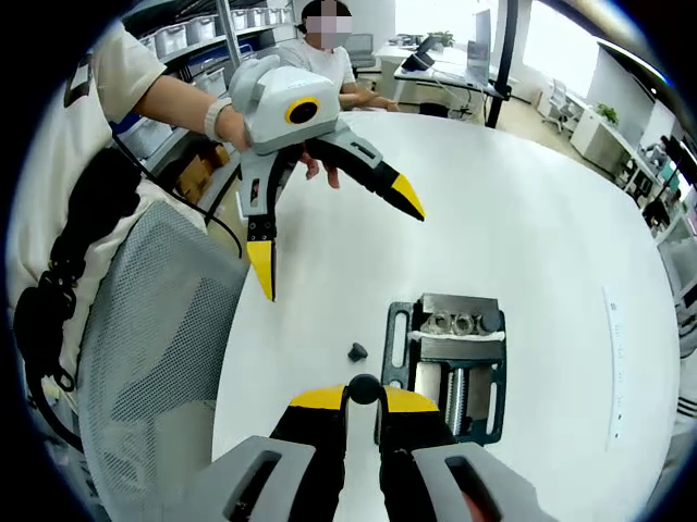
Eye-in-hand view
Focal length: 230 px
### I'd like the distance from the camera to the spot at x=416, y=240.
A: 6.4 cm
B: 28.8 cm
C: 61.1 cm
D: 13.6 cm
B

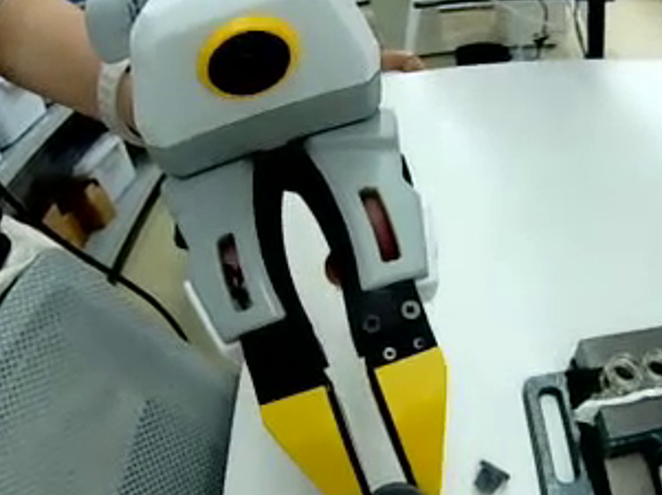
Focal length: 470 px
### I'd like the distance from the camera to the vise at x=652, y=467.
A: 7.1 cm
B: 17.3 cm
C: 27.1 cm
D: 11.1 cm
B

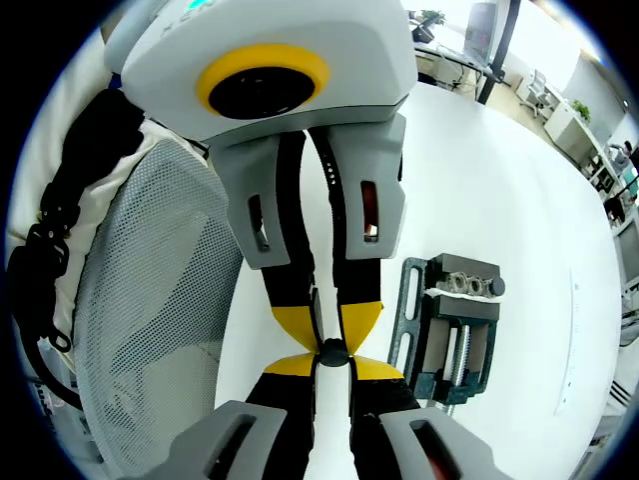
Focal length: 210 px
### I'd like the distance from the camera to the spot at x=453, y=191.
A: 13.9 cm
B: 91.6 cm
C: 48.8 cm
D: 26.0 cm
D

